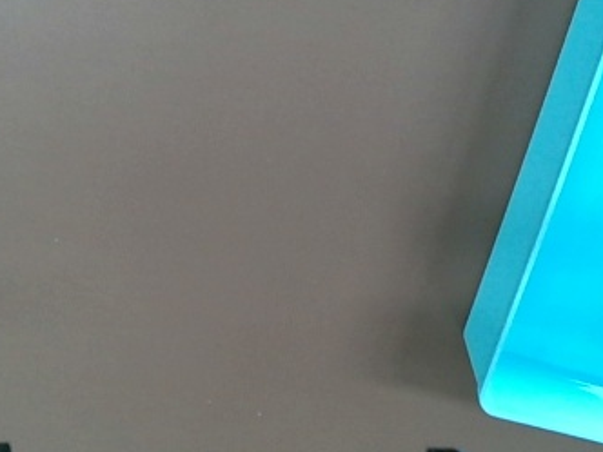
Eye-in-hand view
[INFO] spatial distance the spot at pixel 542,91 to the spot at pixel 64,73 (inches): 14
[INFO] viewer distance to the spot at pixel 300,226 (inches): 22
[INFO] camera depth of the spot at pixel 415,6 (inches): 20
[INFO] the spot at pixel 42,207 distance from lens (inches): 21
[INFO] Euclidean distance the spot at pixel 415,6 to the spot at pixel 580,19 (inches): 4
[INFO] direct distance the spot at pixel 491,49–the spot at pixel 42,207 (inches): 14
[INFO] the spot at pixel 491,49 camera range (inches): 20
